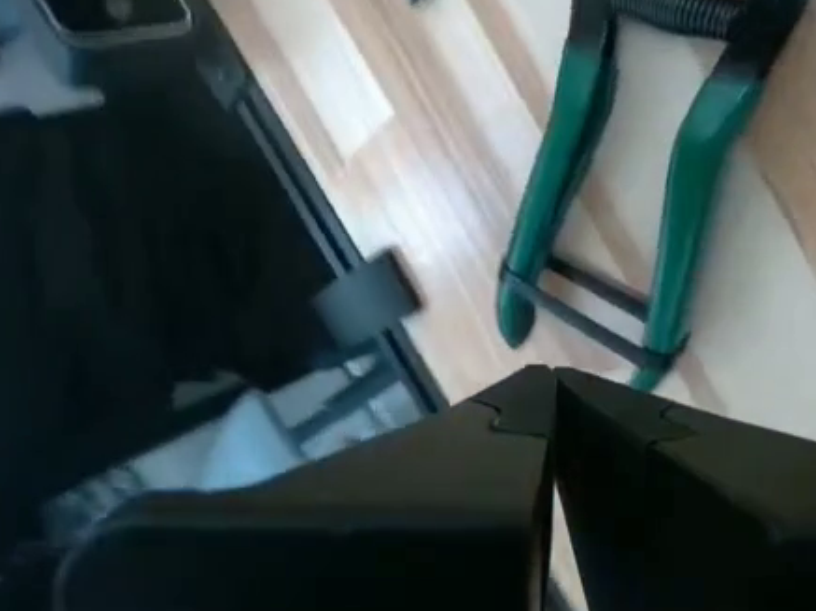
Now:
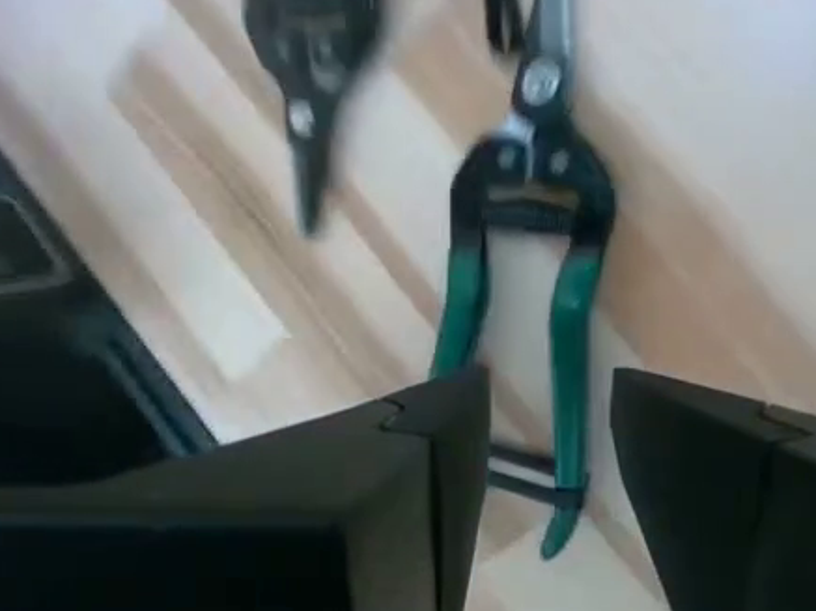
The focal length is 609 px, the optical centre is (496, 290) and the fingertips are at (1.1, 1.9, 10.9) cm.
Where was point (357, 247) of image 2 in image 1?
[464, 16]
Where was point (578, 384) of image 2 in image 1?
[694, 237]
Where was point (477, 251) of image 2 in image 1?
[598, 50]
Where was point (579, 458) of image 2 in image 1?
[676, 321]
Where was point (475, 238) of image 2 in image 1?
[598, 33]
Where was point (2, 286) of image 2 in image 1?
[135, 33]
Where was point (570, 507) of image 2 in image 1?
[655, 367]
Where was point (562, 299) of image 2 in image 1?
[695, 129]
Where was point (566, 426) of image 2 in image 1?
[667, 288]
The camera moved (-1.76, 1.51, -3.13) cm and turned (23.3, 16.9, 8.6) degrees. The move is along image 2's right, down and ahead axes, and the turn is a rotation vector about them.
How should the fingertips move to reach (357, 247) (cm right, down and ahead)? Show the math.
In image 1: (464, 16)
Lens distortion: small
With the camera's turn undone = (464, 16) rotated by (-23.3, -16.9, -8.6) degrees = (263, 293)
Parallax in x = 263 - 357 = -94 px
Pixels from centre = 263 - 496 = -233 px
Depth = (focal length · move right - pixels from centre · move ahead) / parallax = (609 · (-1.76) - (-233) · (-3.13)) / (-94) = (-1071.84 - 729.29) / (-94) = -1801.13 / (-94) = 19.2 cm
Right of the camera = (x - centre x) · depth / focal length = (357 - 496) · 19.2 / 609 = -4.4 cm
Down from the camera = (y - centre y) · depth / focal length = (247 - 290) · 19.2 / 609 = -1.4 cm
From the fingertips = (right, down, depth) - fingertips = (-4.4, -1.4, 19.2) - (1.1, 1.9, 10.9) = (-5.5, -3.3, 8.3) cm
Between the fingers? no
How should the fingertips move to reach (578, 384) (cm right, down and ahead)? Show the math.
In image 1: (694, 237)
Lens distortion: small
With the camera's turn undone = (694, 237) rotated by (-23.3, -16.9, -8.6) degrees = (519, 473)
Parallax in y = 473 - 384 = 89 px
Pixels from centre = 473 - 290 = 183 px
Depth = (focal length · move down - pixels from centre · move ahead) / parallax = (609 · 1.51 - 183 · (-3.13)) / 89 = (919.59 - (-572.79)) / 89 = 1492.38 / 89 = 16.8 cm
Right of the camera = (x - centre x) · depth / focal length = (578 - 496) · 16.8 / 609 = 2.3 cm
Down from the camera = (y - centre y) · depth / focal length = (384 - 290) · 16.8 / 609 = 2.6 cm
From the fingertips = (right, down, depth) - fingertips = (2.3, 2.6, 16.8) - (1.1, 1.9, 10.9) = (1.2, 0.7, 5.9) cm
Between the fingers? no
